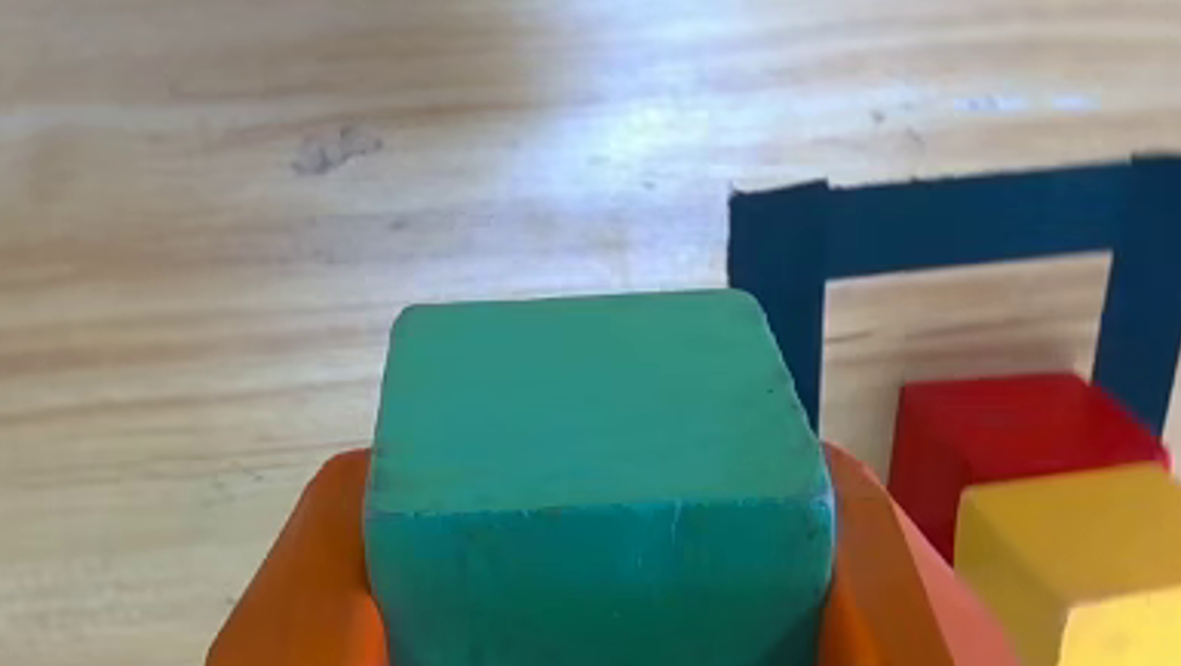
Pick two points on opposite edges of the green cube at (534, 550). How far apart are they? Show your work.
Real size ≈ 4.1 cm
Edge pixels: (369, 559), (835, 536)
Size in the image = √((835 − 369)² + (559 − 536)²) = 467 px
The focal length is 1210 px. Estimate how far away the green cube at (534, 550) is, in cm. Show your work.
Depth = focal length × real size / size in the image = 1210 × 4.1 / 467 = 10.6 cm
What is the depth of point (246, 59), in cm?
22.1
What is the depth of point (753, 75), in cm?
23.0
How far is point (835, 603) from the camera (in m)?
0.11
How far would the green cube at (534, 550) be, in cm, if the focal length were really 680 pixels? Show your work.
Depth = focal length × real size / size in the image = 680 × 4.1 / 467 = 6.0 cm
